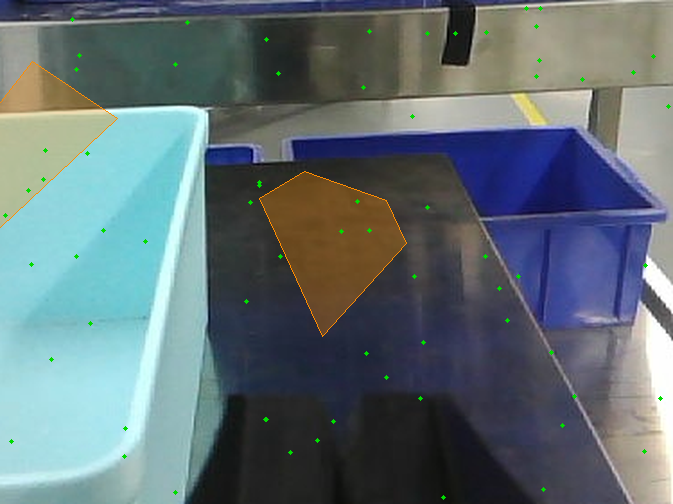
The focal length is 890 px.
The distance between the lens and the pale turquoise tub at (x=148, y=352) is 8.2 inches.
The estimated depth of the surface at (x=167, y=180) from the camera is 15.4 inches.
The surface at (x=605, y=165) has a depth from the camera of 51.4 inches.
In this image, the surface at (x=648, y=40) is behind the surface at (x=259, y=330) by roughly 6.2 inches.
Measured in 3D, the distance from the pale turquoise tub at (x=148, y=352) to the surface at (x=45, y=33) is 15.7 inches.
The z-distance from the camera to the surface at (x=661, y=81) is 23.3 inches.
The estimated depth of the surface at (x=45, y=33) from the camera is 21.5 inches.
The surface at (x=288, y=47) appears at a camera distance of 22.0 inches.
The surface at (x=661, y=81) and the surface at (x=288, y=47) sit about 9.8 inches from each other.
